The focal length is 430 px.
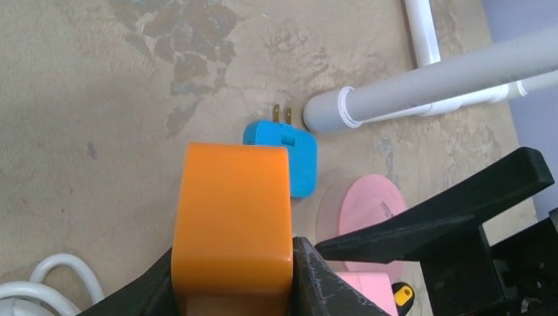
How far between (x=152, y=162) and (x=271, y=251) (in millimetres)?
188

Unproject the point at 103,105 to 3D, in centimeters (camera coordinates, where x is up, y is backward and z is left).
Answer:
(3.2, -26.2, 10.7)

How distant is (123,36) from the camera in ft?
0.907

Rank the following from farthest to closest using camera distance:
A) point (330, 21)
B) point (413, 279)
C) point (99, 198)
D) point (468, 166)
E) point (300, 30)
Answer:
point (468, 166)
point (413, 279)
point (330, 21)
point (300, 30)
point (99, 198)

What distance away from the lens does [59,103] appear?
9.65 inches

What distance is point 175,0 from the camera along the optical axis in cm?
30.6

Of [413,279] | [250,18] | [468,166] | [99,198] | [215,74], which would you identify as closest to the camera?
[99,198]

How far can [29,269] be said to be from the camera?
0.224 metres

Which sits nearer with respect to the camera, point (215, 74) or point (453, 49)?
point (215, 74)

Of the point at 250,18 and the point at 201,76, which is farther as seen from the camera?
the point at 250,18

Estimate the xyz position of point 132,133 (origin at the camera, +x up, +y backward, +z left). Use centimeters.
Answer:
(1.5, -27.2, 9.3)

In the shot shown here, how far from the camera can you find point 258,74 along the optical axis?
0.348 metres

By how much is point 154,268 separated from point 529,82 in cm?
60.8

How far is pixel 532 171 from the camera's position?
0.203 metres

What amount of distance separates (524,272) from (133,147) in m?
0.234

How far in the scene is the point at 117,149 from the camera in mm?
264

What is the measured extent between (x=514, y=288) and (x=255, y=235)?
177 mm

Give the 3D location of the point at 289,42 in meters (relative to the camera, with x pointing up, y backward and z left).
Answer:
(0.099, -0.377, -0.009)

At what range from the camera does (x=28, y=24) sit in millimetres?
240

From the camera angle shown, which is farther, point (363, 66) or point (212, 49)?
point (363, 66)

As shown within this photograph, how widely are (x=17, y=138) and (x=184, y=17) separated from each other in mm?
141

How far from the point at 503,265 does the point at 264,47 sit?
0.769ft

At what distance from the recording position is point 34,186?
9.08 inches
